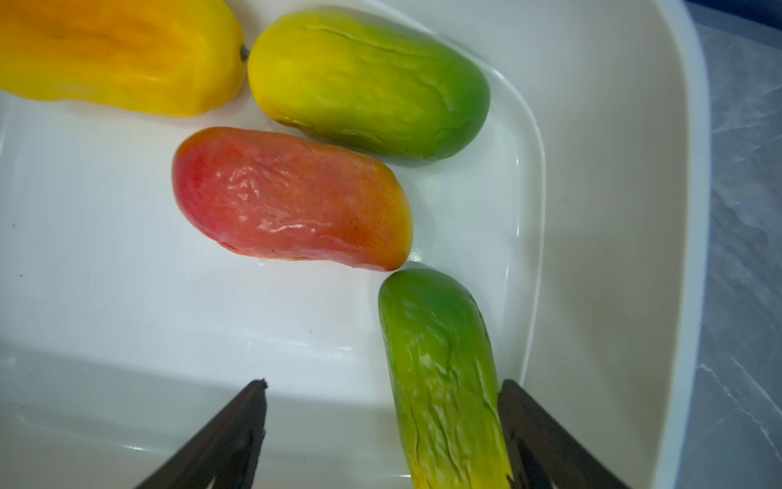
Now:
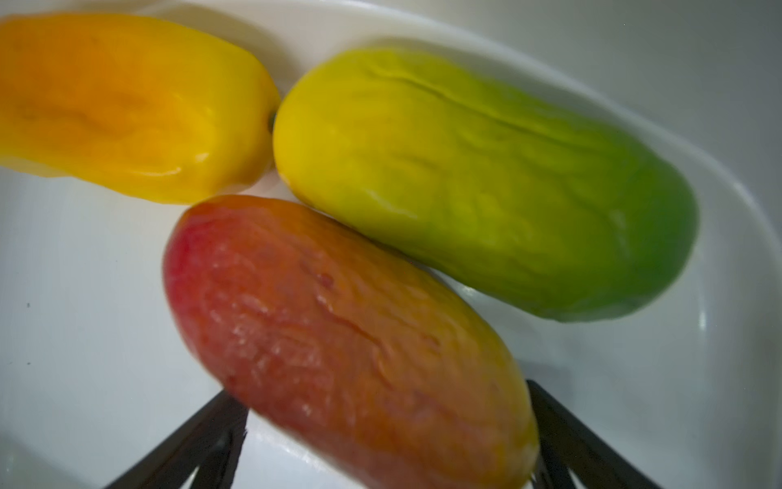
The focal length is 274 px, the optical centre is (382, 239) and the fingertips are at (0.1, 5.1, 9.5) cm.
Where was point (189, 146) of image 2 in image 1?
[188, 60]
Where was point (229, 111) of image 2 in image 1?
[215, 38]
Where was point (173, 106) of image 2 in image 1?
[175, 31]
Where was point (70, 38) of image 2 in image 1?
out of view
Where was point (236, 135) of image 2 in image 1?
[221, 57]
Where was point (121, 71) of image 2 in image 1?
[133, 5]
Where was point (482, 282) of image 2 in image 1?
[384, 137]
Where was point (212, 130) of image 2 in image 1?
[204, 48]
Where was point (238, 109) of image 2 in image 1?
[222, 35]
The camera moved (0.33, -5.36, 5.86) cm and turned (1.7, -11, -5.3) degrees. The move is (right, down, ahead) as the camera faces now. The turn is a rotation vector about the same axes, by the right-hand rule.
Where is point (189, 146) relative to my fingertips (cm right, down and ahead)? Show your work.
Same point in image 1: (188, 60)
Lens distortion: small
With the camera's turn undone = (188, 60) rotated by (-1.7, 11, 5.3) degrees = (275, 75)
Parallax in x = 275 - 189 = 86 px
Pixels from centre = 275 - 382 = -107 px
Depth = (focal length * move right - pixels from centre * move ahead) / parallax = (274 * 0.33 - (-107) * 5.86) / 86 = (90.42 - (-627.02)) / 86 = 717.44 / 86 = 8.3 cm
Right of the camera: about -5.9 cm
Down from the camera: about -2.6 cm
Offset = (right, down, depth) - fingertips = (-5.9, -2.6, 8.3) - (0.1, 5.1, 9.5) = (-6.0, -7.7, -1.2) cm
Between the fingers? no
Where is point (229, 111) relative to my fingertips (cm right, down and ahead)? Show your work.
Same point in image 1: (215, 38)
Lens distortion: small
With the camera's turn undone = (215, 38) rotated by (-1.7, 11, 5.3) degrees = (299, 55)
Parallax in x = 299 - 229 = 70 px
Pixels from centre = 299 - 382 = -83 px
Depth = (focal length * move right - pixels from centre * move ahead) / parallax = (274 * 0.33 - (-83) * 5.86) / 70 = (90.42 - (-486.38)) / 70 = 576.8 / 70 = 8.2 cm
Right of the camera: about -4.6 cm
Down from the camera: about -3.6 cm
Offset = (right, down, depth) - fingertips = (-4.6, -3.6, 8.2) - (0.1, 5.1, 9.5) = (-4.7, -8.7, -1.3) cm
Between the fingers? no
